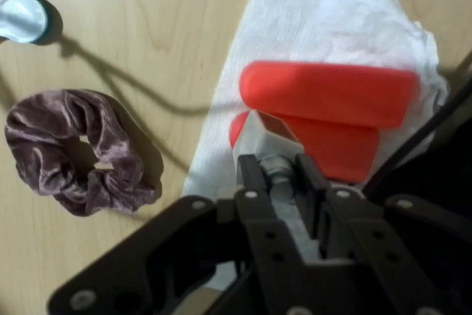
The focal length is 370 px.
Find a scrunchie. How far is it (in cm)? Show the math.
Position in the image: (56, 116)
Edge pixels: (47, 91), (99, 209)
Span in pixels = √((99 - 47)² + (209 - 91)²) = 129 px
True span ≈ 8.7 cm
Depth = focal length · true span / span in pixels = 370 · 8.7 / 129 = 25.0 cm
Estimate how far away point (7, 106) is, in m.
0.256
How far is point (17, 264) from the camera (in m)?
0.305
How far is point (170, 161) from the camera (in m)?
0.281
